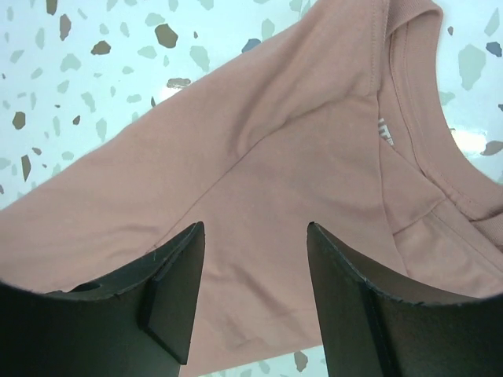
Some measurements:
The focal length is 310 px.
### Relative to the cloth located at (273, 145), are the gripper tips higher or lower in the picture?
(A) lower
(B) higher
(A)

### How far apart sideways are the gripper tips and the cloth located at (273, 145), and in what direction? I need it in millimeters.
13 millimetres to the right

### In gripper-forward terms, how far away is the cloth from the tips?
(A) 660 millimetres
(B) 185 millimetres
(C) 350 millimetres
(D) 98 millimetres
(D)

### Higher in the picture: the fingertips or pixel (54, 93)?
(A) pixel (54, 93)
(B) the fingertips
(A)

